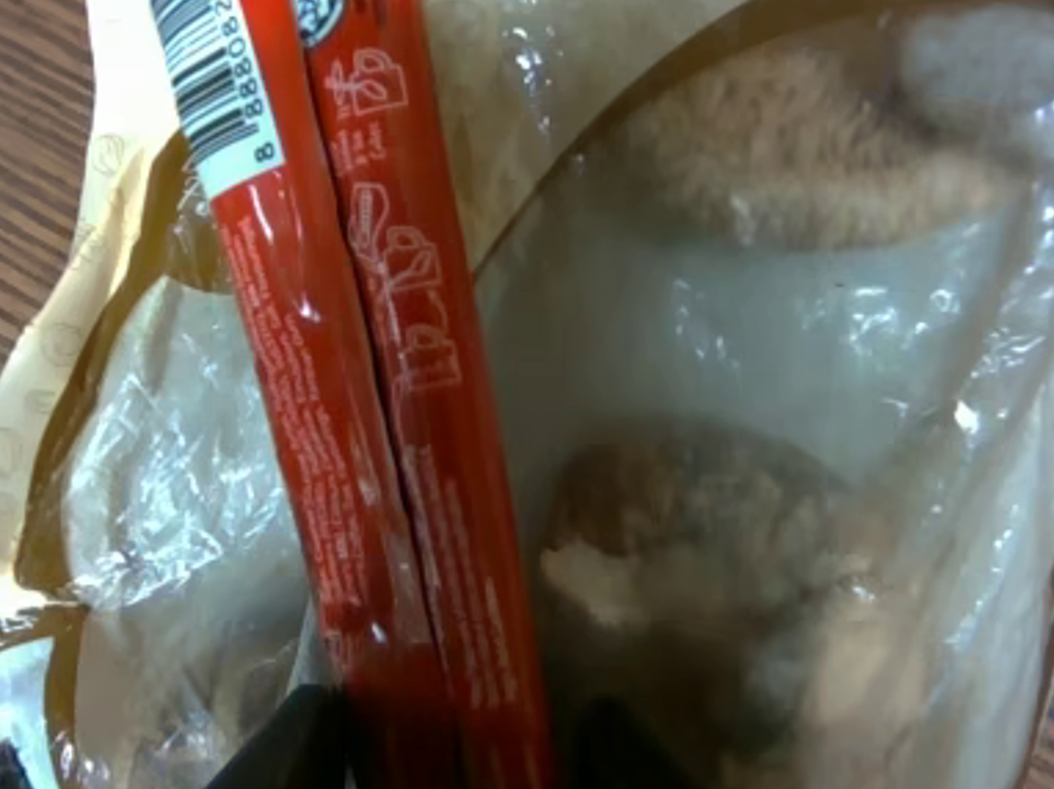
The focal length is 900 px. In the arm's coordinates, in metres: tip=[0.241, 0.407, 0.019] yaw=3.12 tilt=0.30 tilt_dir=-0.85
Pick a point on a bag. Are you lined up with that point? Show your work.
Bag: at (900, 172)
Going straight down, the gripper lands at: (464, 735)
Offset right in the picture ≈ 0.039 m
Offset up in the picture ≈ 0.058 m
Picture right, in the arm's axes = (cos(yaw), sin(yaw)) = (cos(3.12), sin(3.12)) = (-1.000, 0.022)
Picture up, in the arm's axes = (-sin(yaw), cos(yaw)) = (-0.022, -1.000)
Move = offset right * picture right + offset up * picture up = 0.039 * (-1.000, 0.022) + 0.058 * (-0.022, -1.000) = (-0.040, -0.057) m
New position = tip + move = (0.241, 0.407) + (-0.040, -0.057) = (0.201, 0.350) m
Distance to move = sqrt((-0.040)^2 + (-0.057)^2) = 0.070 m
Lined up (within 0.02 m)? 0.070 >= 0.02, so no
